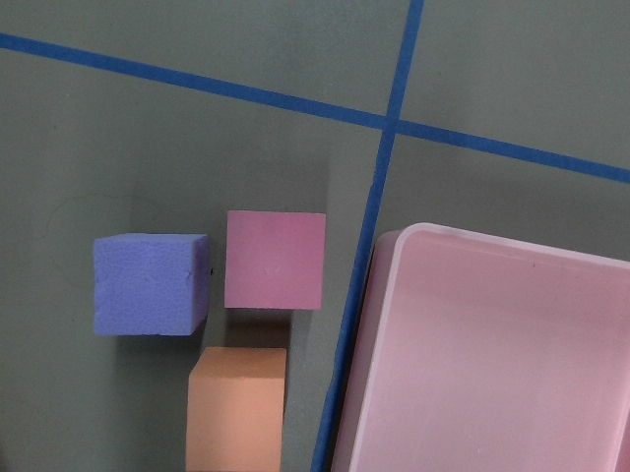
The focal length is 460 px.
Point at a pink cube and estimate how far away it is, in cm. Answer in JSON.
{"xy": [274, 265], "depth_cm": 27.8}
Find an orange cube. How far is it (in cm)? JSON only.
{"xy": [234, 383], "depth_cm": 28.1}
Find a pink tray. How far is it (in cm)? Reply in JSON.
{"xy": [490, 364], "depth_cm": 34.5}
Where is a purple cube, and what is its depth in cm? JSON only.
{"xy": [152, 277], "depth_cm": 27.5}
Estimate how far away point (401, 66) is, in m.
0.333
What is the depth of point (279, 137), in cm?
33.1
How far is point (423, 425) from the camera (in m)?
0.344
